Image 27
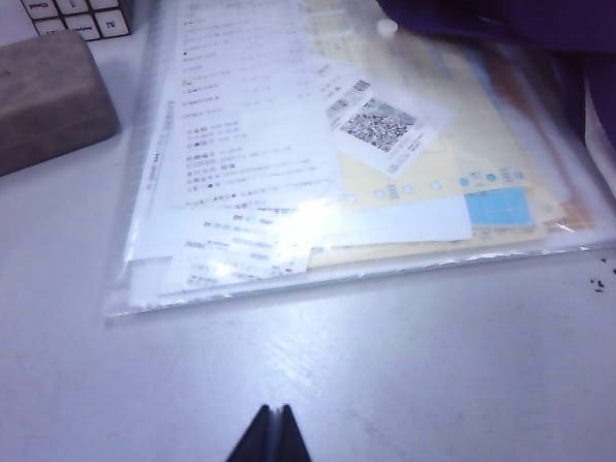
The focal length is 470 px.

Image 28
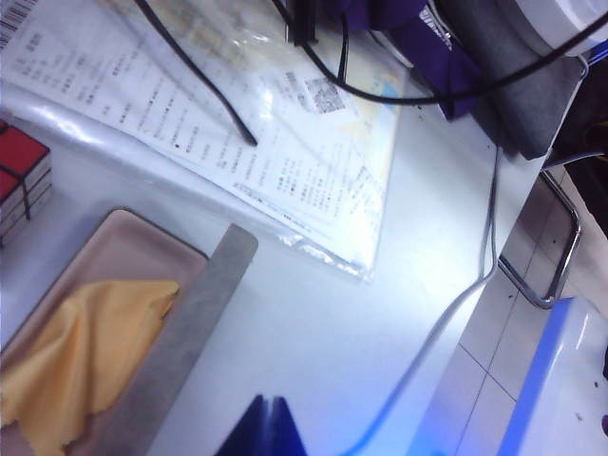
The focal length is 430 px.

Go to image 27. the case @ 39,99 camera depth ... 230 millimeters
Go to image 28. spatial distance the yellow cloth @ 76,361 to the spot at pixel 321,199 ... 185 millimeters
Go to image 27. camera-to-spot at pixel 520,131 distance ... 231 millimeters
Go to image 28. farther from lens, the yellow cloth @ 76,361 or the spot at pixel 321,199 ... the spot at pixel 321,199
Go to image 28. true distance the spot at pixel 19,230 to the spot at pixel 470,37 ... 387 millimeters
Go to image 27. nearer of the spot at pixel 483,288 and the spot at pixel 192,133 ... the spot at pixel 483,288
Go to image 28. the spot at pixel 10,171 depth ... 184 millimeters
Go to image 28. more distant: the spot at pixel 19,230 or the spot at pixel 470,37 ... the spot at pixel 470,37
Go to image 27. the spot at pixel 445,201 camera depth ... 209 millimeters
